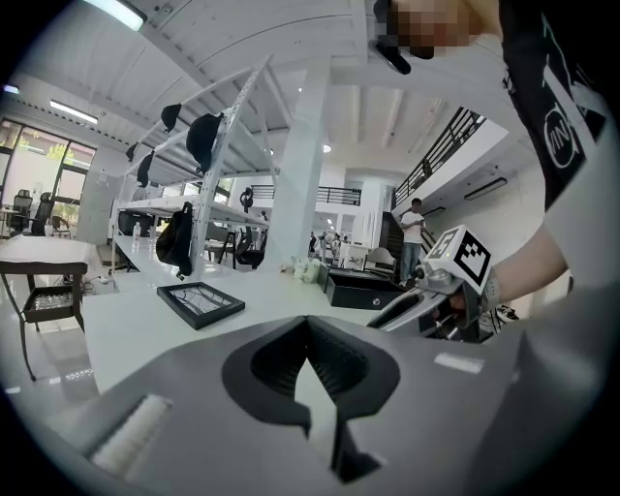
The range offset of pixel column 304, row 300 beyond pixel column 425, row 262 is 0.186 m.
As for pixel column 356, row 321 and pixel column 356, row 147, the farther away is pixel column 356, row 147.
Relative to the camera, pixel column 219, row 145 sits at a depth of 0.454 m.
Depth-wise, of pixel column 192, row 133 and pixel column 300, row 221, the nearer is pixel column 192, row 133.
